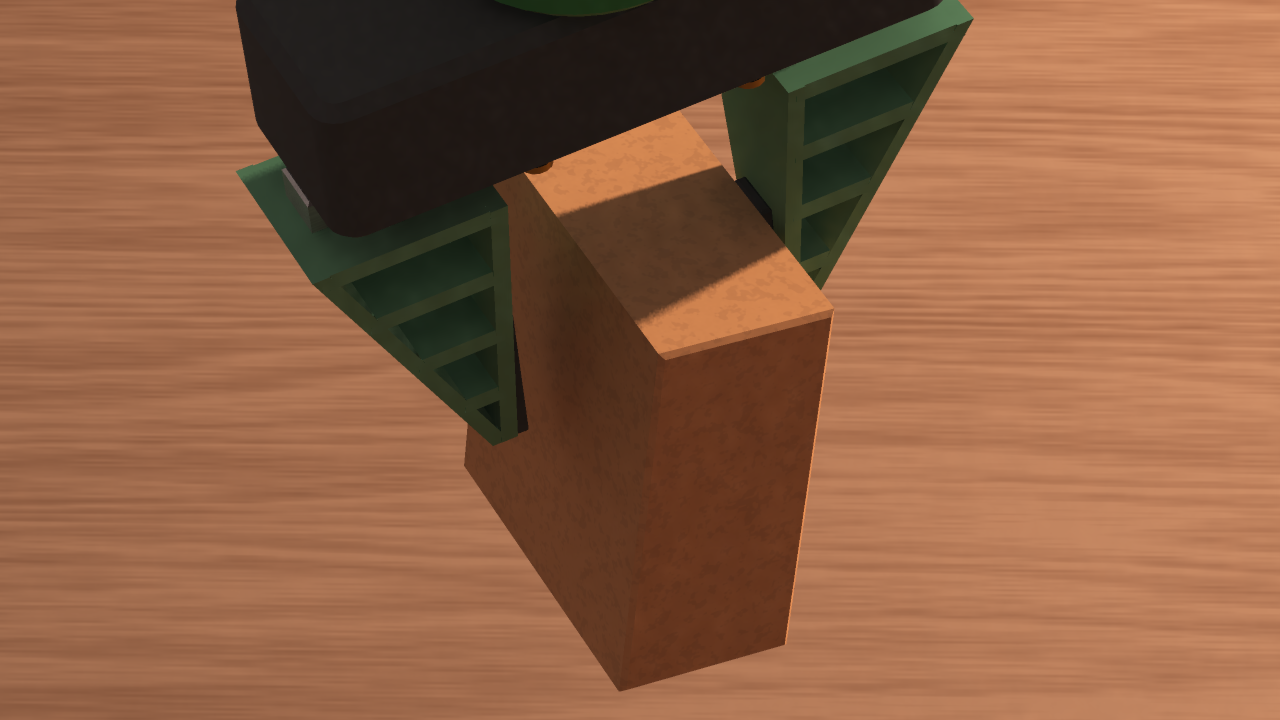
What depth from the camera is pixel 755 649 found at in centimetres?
81.3

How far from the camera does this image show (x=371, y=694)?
0.967 metres

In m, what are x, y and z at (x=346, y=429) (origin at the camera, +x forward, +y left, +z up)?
(1.006, 0.056, -0.013)

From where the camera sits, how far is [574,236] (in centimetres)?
78.1

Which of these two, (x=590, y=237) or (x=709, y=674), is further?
(x=709, y=674)

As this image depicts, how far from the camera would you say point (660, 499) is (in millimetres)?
781

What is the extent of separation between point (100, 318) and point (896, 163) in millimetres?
160

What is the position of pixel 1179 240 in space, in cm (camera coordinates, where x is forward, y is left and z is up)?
(103.6, -10.6, 2.3)

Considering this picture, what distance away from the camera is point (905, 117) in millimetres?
780

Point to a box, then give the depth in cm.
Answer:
[658,403], 76.8 cm

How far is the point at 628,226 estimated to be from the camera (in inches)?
30.87

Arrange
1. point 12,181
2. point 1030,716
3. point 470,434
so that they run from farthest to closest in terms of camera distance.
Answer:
point 12,181 → point 1030,716 → point 470,434

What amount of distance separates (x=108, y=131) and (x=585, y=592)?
275mm

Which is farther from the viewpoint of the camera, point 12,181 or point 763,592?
point 12,181

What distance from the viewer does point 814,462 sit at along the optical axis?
1001 millimetres

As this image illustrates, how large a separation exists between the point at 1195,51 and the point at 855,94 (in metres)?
0.299

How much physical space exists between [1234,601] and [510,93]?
0.959 feet

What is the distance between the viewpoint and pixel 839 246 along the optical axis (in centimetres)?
79.8
